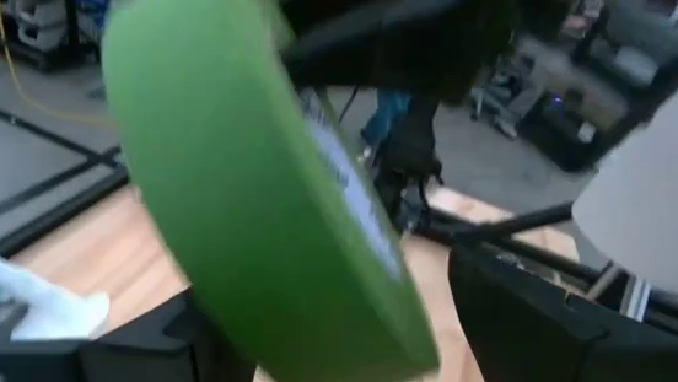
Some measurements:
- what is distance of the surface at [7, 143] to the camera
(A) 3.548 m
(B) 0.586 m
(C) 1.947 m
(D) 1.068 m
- C
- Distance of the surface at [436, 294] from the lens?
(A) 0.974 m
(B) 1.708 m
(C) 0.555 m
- C
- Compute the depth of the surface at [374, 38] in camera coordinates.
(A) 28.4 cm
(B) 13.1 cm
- B
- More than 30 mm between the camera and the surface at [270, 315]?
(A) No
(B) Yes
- B
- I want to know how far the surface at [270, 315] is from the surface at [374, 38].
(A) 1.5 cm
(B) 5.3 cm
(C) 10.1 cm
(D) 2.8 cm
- C
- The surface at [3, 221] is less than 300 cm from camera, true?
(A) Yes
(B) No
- A
